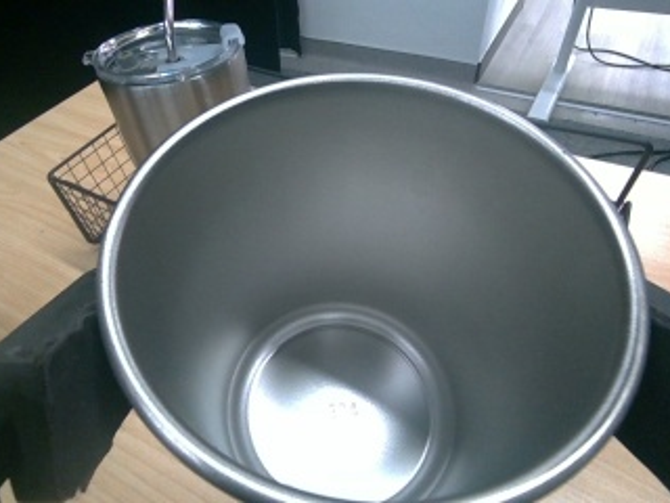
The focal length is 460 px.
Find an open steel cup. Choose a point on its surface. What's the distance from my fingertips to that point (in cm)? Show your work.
Where the fingertips would meet: pixel (349, 277), depth ≈ 11.2 cm
Open steel cup: pixel (373, 304), depth ≈ 11.7 cm
Forward = object depth − fingertip depth = 11.7 − 11.2 = 0.5 cm
Right of the fingertips ≈ 0.7 cm
Down from the fingertips ≈ 0.7 cm
Total distance = √(forward² + right² + down²) = √(0.5² + 0.7² + 0.7²) = 1.1 cm
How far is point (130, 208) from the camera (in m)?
0.072
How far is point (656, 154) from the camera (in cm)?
139.7
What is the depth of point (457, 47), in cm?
168.2
